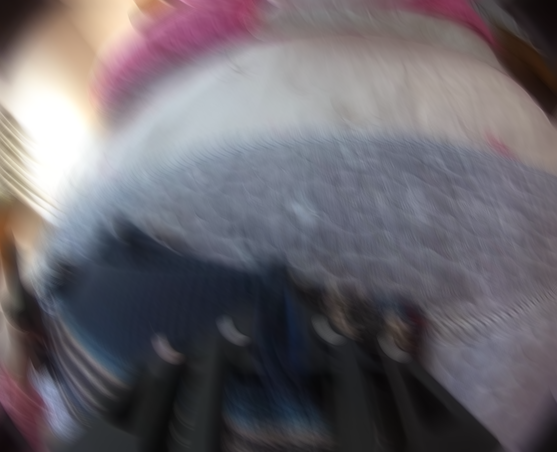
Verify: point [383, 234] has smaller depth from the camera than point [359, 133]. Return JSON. {"answer": true}
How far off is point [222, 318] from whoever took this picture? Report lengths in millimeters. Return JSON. {"answer_mm": 116}
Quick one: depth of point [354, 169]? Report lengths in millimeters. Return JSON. {"answer_mm": 150}
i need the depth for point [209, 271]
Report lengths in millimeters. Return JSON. {"answer_mm": 130}
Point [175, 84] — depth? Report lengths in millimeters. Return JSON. {"answer_mm": 375}
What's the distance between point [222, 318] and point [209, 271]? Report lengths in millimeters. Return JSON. {"answer_mm": 31}
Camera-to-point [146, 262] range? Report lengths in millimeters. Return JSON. {"answer_mm": 161}
